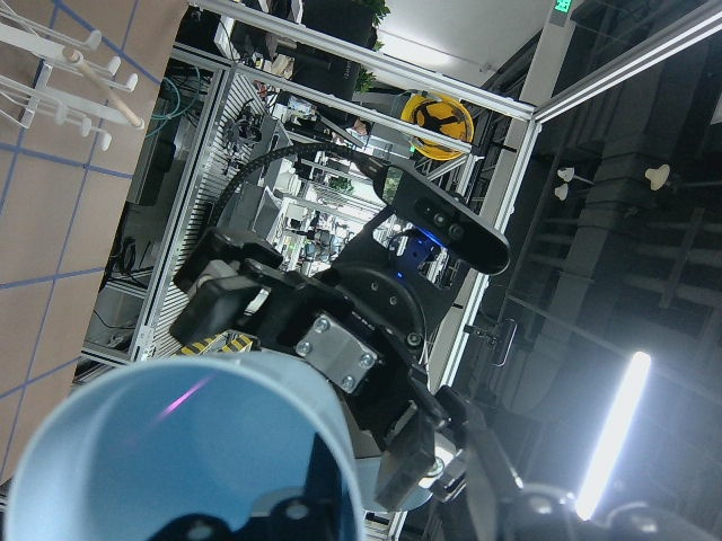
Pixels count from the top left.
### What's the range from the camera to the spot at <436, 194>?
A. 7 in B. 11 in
B. 11 in

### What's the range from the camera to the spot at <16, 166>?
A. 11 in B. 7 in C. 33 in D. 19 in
C. 33 in

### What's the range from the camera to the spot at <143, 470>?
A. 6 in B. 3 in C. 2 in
A. 6 in

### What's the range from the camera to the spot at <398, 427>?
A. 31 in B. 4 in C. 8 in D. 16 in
C. 8 in

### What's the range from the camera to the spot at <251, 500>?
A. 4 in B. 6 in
B. 6 in

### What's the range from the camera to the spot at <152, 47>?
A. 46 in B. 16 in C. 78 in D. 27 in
A. 46 in

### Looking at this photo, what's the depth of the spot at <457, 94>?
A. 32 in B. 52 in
B. 52 in

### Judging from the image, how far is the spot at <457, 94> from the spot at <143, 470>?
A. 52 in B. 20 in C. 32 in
A. 52 in

